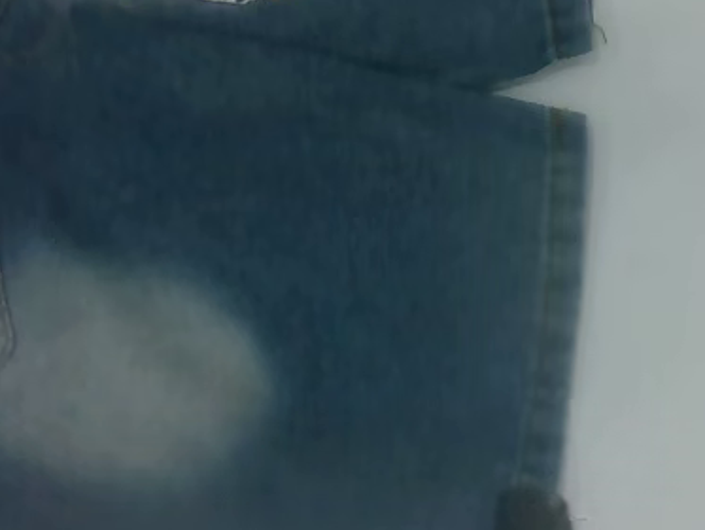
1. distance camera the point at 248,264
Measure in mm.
491
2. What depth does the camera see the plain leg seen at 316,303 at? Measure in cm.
48.0
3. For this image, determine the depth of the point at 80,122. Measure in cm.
51.0
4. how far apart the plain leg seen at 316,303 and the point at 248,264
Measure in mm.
35
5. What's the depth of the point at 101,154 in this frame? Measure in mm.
506
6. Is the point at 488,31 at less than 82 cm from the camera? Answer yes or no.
yes
